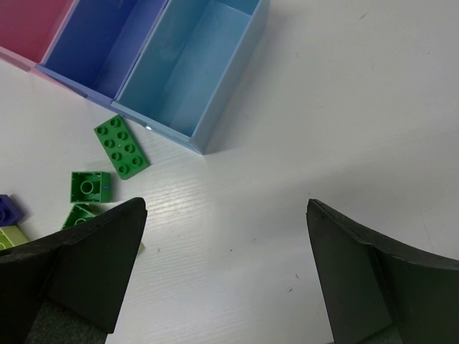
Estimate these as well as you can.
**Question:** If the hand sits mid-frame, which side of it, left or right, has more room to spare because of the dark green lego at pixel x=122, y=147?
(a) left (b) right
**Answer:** b

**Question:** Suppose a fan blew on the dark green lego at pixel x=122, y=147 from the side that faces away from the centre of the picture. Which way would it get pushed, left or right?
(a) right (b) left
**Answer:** a

